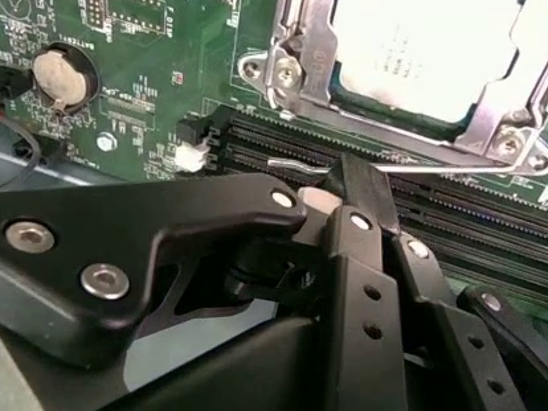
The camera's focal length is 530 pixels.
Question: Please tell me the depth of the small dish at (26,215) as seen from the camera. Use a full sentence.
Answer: I can't tell, because I don't see any small dish.

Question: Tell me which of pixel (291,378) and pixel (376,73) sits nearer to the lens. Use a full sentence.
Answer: Between pixel (291,378) and pixel (376,73), the one closer to the camera is pixel (291,378).

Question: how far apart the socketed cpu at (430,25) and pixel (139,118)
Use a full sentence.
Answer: Measured point to point, the socketed cpu at (430,25) and pixel (139,118) are 4 inches apart.

